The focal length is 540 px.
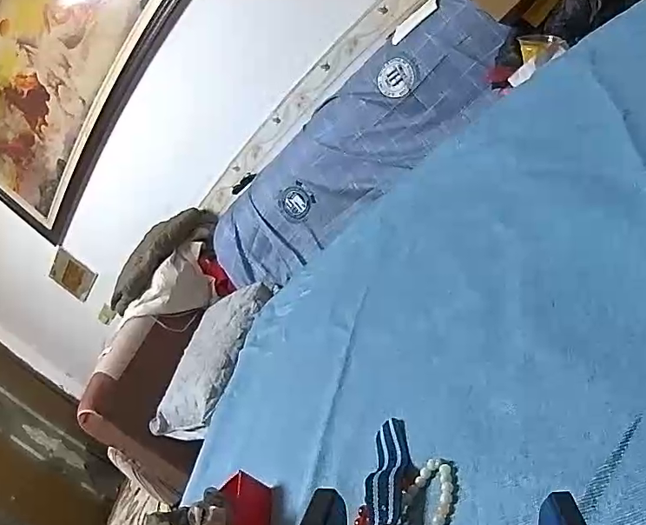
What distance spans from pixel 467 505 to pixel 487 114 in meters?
0.467

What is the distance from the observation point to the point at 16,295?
10.479ft

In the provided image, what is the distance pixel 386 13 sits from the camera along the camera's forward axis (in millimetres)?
1689

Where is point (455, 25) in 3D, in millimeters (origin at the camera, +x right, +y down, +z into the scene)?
(346, -706, 1422)

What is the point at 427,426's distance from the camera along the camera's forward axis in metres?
0.283

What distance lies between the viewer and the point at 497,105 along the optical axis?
0.567 m

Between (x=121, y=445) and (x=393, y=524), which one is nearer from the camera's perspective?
(x=393, y=524)

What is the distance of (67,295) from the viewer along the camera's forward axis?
9.990ft

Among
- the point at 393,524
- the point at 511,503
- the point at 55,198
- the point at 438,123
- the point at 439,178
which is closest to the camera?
the point at 511,503

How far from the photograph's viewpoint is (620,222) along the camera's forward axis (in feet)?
0.848

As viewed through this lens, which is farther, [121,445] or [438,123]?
[121,445]

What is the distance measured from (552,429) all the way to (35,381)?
4.071m

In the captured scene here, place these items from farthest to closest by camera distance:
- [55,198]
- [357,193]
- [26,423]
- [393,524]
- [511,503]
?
1. [26,423]
2. [55,198]
3. [357,193]
4. [393,524]
5. [511,503]

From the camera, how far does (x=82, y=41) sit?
2011 millimetres

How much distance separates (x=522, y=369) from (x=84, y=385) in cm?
395.5

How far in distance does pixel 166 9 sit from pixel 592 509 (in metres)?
2.150

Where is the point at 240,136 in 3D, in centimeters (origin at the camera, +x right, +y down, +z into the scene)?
(-35.2, -52.2, 214.2)

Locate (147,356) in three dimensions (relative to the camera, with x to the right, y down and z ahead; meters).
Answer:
(-0.686, 0.332, 1.956)

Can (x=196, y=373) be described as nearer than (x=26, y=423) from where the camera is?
Yes

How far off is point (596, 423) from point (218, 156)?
217.8cm

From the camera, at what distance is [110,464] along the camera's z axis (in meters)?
3.513

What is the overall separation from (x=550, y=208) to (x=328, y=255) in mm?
404

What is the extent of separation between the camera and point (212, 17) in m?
1.857
